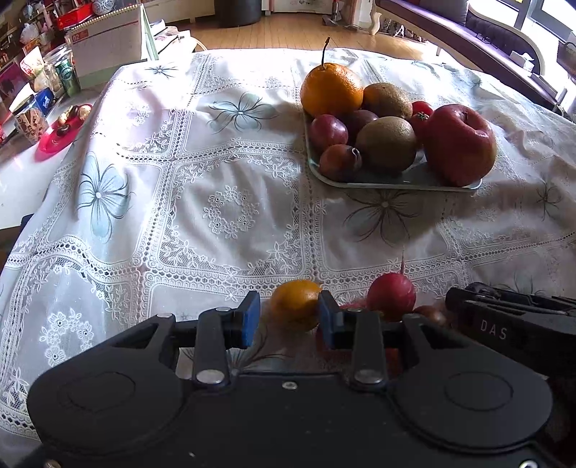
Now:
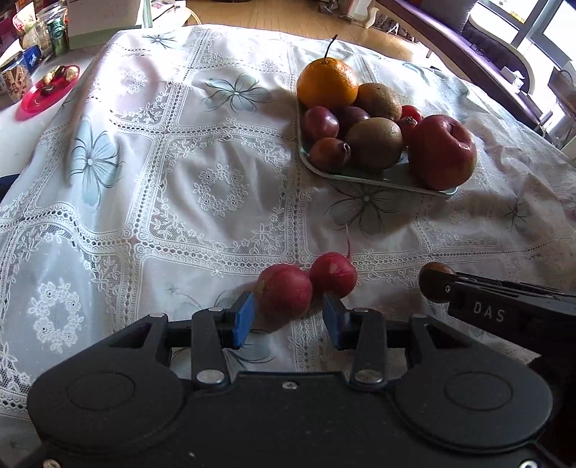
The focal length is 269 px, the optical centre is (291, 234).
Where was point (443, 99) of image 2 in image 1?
[457, 92]
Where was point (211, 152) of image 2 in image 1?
[218, 174]
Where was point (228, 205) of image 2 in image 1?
[240, 226]
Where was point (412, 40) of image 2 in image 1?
[420, 40]
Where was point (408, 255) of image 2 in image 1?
[436, 261]
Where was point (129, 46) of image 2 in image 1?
[131, 80]
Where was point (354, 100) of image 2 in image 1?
[360, 103]
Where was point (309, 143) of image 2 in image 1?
[318, 153]
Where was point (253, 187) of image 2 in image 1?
[264, 205]
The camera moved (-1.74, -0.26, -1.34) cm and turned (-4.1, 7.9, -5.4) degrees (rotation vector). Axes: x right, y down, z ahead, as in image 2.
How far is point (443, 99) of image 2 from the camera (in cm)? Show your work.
Same point in image 1: (457, 92)
Lens distortion: too large to triangulate
Depth by eye ≈ 48.2 cm
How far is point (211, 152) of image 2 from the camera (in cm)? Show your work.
Same point in image 1: (218, 174)
Lens distortion: too large to triangulate
Depth by eye ≈ 22.9 cm
